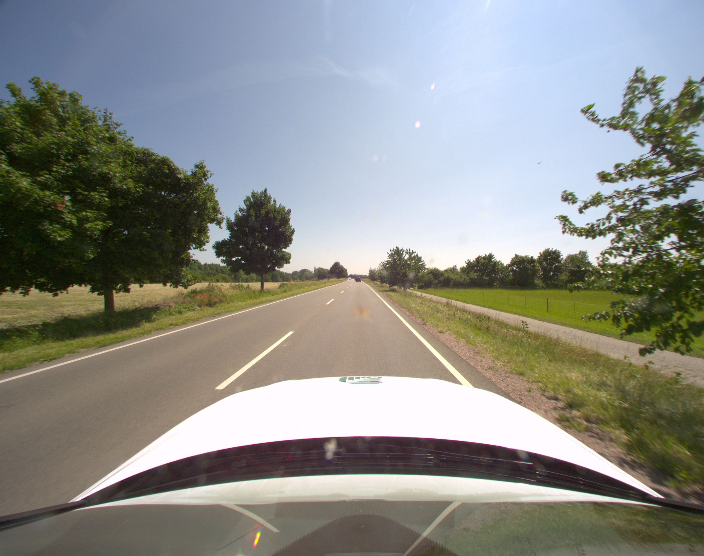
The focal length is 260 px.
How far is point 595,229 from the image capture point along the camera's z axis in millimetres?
3915

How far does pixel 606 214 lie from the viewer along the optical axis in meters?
3.59

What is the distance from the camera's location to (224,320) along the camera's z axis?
988cm

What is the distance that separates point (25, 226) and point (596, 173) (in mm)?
11413

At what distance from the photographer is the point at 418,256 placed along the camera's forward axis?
33.3 meters

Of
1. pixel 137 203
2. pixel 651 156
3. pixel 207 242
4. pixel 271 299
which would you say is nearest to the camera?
pixel 651 156

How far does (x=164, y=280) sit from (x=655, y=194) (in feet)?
49.2

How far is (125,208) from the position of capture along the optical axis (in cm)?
841

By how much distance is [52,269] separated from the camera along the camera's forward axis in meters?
7.67

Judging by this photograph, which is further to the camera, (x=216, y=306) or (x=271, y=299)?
(x=271, y=299)

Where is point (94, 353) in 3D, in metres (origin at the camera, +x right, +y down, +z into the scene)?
(-5.61, 1.61, 5.62)

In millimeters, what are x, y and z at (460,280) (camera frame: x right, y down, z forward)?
(21176, 809, 53866)

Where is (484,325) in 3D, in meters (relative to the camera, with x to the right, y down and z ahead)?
(4.11, 1.57, 8.47)

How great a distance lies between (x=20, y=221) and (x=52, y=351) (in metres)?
3.51

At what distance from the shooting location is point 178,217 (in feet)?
29.2

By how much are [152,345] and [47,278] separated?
455cm

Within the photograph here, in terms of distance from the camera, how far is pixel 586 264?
16.2ft

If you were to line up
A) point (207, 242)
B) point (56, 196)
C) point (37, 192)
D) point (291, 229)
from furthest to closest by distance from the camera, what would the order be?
point (291, 229)
point (207, 242)
point (56, 196)
point (37, 192)

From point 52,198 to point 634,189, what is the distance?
11.5m

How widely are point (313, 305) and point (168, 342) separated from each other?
896 centimetres

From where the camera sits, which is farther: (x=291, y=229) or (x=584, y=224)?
(x=291, y=229)

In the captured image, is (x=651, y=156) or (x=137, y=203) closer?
(x=651, y=156)

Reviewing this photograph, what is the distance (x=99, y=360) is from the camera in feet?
16.9
